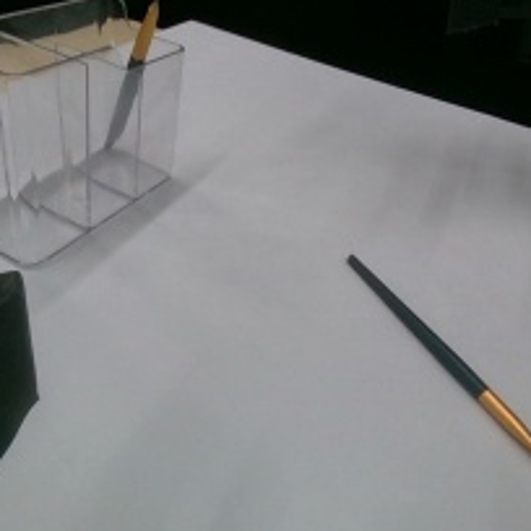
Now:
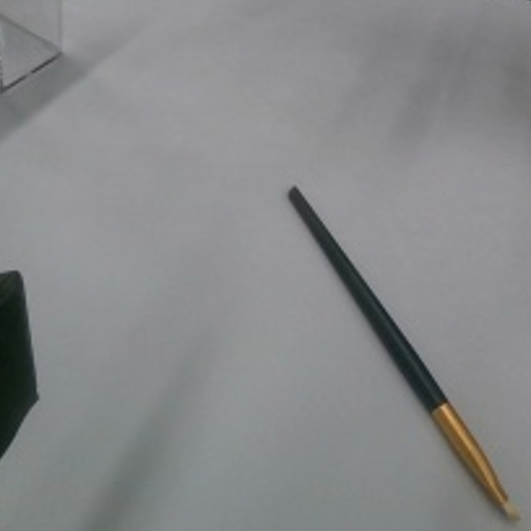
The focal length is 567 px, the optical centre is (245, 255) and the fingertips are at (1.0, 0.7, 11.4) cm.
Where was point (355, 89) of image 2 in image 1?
[389, 190]
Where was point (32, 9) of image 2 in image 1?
[153, 148]
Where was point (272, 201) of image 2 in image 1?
[335, 265]
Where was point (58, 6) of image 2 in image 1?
[171, 146]
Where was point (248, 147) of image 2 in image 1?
[313, 231]
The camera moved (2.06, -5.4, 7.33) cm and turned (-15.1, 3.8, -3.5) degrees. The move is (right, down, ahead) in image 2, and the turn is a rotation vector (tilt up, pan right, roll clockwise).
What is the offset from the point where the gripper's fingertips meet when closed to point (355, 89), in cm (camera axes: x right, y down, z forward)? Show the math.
Match in image 1: (389, 190)
Lens distortion: small
Corrected for the turn = (389, 190) rotated by (15.1, -3.8, 3.5) degrees = (366, 41)
Shift in y = 41 - 89 = -48 px
Pixels from centre = 41 - 255 = -214 px
Depth = (focal length * move down - pixels from centre * move ahead) / shift = (567 * (-5.4) - (-214) * 7.33) / (-48) = (-3061.8 - (-1568.62)) / (-48) = -1493.18 / (-48) = 31.1 cm
Right of the camera = (x - centre x) * depth / focal length = (355 - 245) * 31.1 / 567 = 6.0 cm
Down from the camera = (y - centre y) * depth / focal length = (89 - 255) * 31.1 / 567 = -9.1 cm
From the fingertips = (right, down, depth) - fingertips = (6.0, -9.1, 31.1) - (1.0, 0.7, 11.4) = (5.0, -9.8, 19.7) cm
Between the fingers? no
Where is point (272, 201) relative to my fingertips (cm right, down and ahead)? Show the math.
Match in image 1: (335, 265)
Lens distortion: small
Corrected for the turn = (335, 265) rotated by (15.1, -3.8, 3.5) degrees = (303, 118)
Shift in y = 118 - 201 = -83 px
Pixels from centre = 118 - 255 = -137 px
Depth = (focal length * move down - pixels from centre * move ahead) / shift = (567 * (-5.4) - (-137) * 7.33) / (-83) = (-3061.8 - (-1004.21)) / (-83) = -2057.59 / (-83) = 24.8 cm
Right of the camera = (x - centre x) * depth / focal length = (272 - 245) * 24.8 / 567 = 1.2 cm
Down from the camera = (y - centre y) * depth / focal length = (201 - 255) * 24.8 / 567 = -2.4 cm
From the fingertips = (right, down, depth) - fingertips = (1.2, -2.4, 24.8) - (1.0, 0.7, 11.4) = (0.2, -3.1, 13.4) cm
Between the fingers? no
